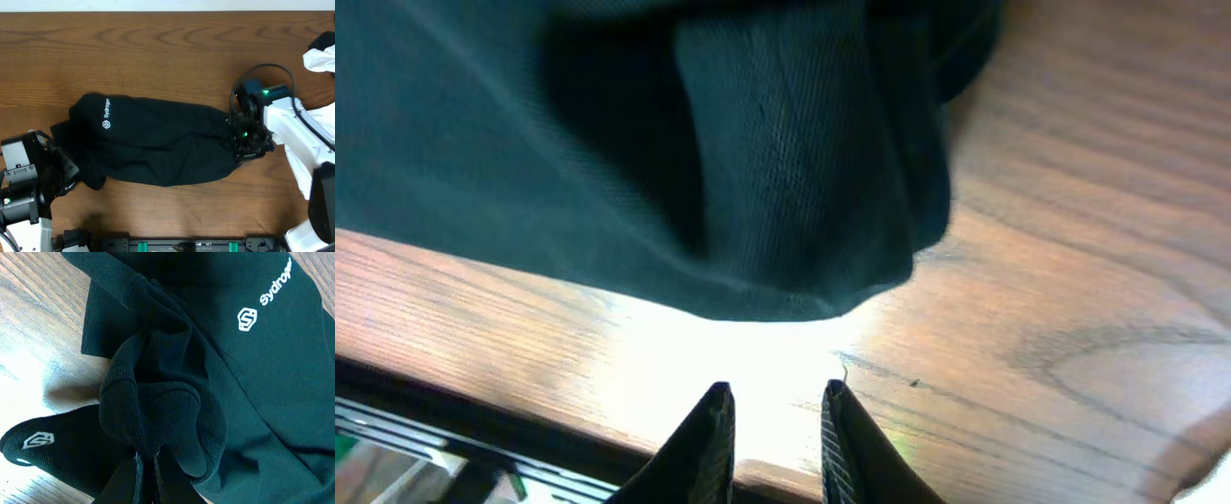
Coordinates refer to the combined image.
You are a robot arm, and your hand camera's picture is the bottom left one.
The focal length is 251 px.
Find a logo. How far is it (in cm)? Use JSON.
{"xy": [248, 318], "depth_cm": 26.7}
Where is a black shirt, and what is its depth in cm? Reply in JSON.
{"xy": [285, 380], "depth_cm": 29.0}
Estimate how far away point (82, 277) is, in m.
0.24
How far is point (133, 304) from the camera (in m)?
0.23
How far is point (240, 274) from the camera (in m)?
0.26
